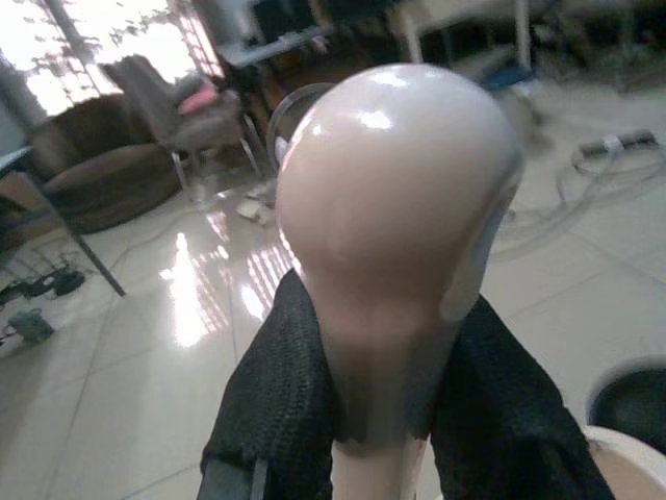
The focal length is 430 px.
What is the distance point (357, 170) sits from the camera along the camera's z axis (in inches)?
2.35

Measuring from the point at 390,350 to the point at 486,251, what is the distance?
0.070 ft

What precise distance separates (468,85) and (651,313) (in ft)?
3.50

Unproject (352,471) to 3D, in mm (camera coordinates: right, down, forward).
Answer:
(3, 43, 83)

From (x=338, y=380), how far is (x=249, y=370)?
14mm

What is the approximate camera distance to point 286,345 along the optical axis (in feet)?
0.22

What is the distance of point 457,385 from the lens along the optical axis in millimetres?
68

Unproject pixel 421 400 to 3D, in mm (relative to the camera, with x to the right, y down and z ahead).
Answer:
(13, 23, 66)

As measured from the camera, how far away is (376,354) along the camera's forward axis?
6.3 centimetres

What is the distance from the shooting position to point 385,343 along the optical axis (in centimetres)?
6.2

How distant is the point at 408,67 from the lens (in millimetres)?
75

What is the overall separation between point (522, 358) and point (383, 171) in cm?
4.1

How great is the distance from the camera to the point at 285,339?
0.07 meters

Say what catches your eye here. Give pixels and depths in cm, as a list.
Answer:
- rounded pinkish knob (394, 208): 6.0 cm

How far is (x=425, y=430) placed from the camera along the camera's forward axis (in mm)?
78
